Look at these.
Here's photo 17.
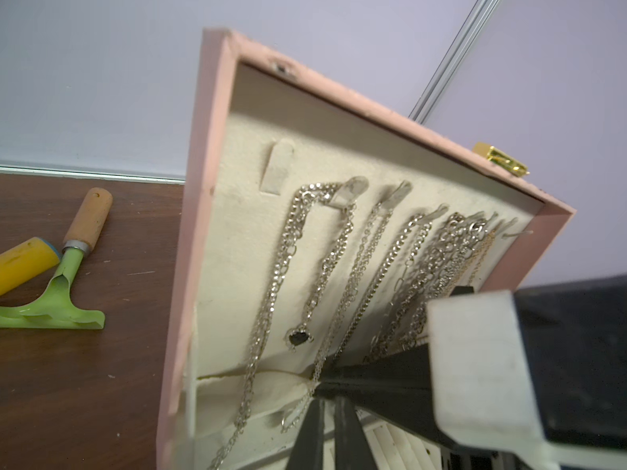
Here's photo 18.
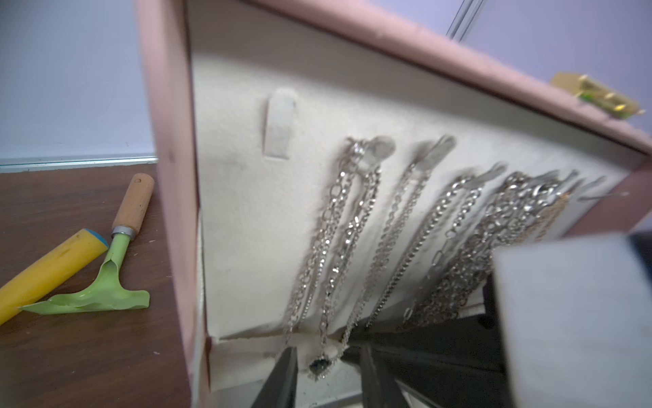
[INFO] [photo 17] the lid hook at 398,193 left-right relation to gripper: Right.
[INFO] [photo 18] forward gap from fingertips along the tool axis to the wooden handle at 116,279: 11 cm.
